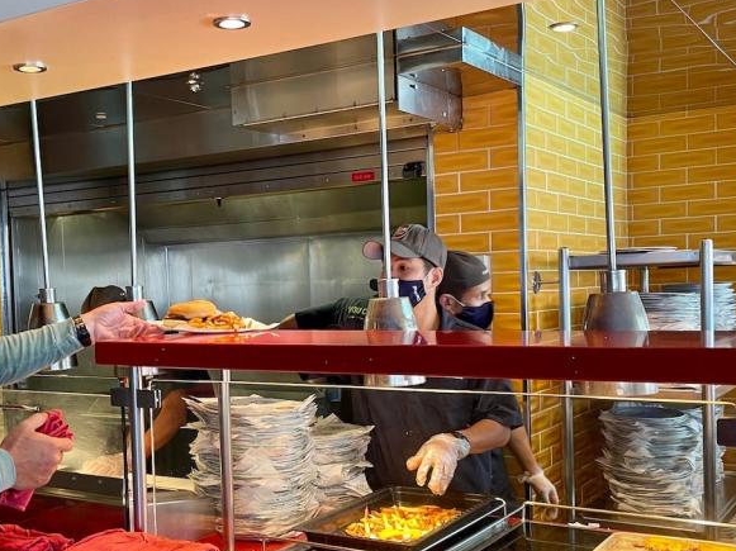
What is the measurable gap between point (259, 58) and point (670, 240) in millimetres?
3078

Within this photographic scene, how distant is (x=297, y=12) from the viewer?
2.20 m

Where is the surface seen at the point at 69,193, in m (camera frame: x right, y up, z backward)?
(-1.88, 0.51, -5.78)

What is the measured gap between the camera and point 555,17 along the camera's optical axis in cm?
486

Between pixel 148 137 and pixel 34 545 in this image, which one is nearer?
pixel 34 545

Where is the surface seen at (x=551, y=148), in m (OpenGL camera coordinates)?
(0.91, 0.63, -4.76)

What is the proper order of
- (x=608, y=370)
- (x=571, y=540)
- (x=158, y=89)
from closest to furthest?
(x=608, y=370)
(x=571, y=540)
(x=158, y=89)

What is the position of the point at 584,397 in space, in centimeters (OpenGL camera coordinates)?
(42, -24, -181)

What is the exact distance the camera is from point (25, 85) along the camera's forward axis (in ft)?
9.31

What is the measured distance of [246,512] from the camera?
252 cm

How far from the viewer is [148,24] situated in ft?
7.39

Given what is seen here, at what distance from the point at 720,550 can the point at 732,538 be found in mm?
41

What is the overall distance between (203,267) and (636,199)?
278 cm

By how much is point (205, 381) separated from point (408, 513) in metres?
0.65

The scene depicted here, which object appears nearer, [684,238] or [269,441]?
[269,441]

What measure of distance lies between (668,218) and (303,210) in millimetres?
2422

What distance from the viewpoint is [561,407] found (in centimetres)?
251

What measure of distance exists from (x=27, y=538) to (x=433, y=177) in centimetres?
275

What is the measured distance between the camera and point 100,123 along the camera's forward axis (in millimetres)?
5186

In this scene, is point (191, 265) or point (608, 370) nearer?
point (608, 370)

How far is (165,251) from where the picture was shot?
548cm

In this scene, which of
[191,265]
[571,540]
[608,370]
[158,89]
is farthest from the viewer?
[191,265]

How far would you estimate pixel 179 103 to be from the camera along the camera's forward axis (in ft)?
15.2
